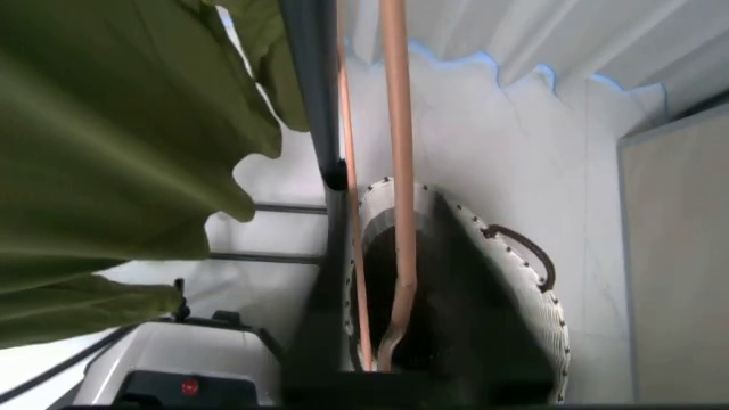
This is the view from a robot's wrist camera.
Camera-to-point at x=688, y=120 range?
0.978 metres
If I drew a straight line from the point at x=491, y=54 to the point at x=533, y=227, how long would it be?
0.551 metres
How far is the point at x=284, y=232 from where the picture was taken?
1.044 metres
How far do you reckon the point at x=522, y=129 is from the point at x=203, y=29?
1.056 metres
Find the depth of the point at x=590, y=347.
1.065 metres
